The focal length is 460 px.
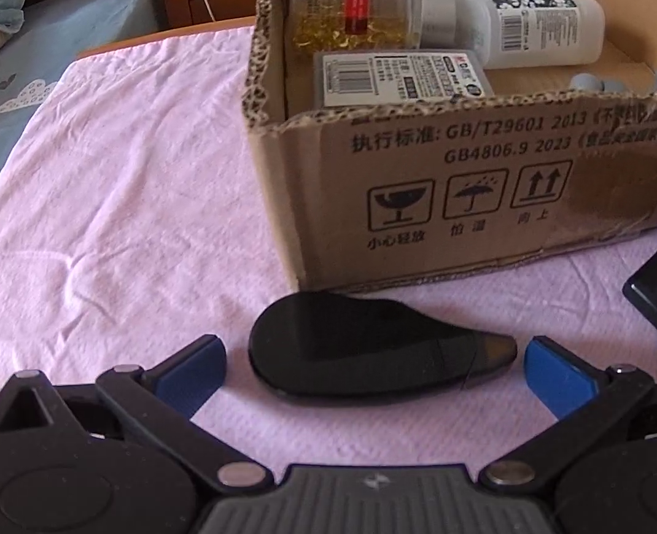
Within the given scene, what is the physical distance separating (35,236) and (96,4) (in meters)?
0.707

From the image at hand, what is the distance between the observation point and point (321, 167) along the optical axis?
120 millimetres

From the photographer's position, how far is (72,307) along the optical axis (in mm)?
176

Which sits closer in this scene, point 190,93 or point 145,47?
point 190,93

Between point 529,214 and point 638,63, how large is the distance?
0.205 m

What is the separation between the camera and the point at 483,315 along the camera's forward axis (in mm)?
160

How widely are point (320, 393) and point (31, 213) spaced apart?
7.58 inches

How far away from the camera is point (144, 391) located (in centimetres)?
8.9

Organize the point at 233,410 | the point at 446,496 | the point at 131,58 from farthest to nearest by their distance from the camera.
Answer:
the point at 131,58 > the point at 233,410 > the point at 446,496

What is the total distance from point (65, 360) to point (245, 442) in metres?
0.084

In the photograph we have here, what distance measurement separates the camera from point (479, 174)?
129mm

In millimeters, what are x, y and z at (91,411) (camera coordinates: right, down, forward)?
(-53, 33, 89)

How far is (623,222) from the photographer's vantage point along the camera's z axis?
0.161m

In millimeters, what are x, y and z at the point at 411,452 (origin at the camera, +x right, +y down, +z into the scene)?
(25, 59, 134)

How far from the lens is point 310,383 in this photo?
139 millimetres

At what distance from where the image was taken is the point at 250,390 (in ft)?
0.495

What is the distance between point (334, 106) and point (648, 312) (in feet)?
0.532

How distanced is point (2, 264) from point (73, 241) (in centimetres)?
4.7

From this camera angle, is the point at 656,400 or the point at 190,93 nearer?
the point at 656,400

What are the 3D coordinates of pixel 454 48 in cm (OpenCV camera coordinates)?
(6.9, -12.3, 23.0)

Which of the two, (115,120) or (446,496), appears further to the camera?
(115,120)

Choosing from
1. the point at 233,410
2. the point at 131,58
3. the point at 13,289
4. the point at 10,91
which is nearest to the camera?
the point at 233,410

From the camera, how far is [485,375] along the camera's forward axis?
0.146 meters
